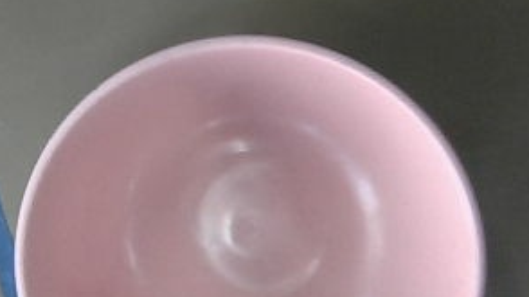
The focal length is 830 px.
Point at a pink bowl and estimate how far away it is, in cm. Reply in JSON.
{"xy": [245, 215], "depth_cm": 28.2}
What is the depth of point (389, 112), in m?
0.24
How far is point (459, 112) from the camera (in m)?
0.28
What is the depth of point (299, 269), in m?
0.28
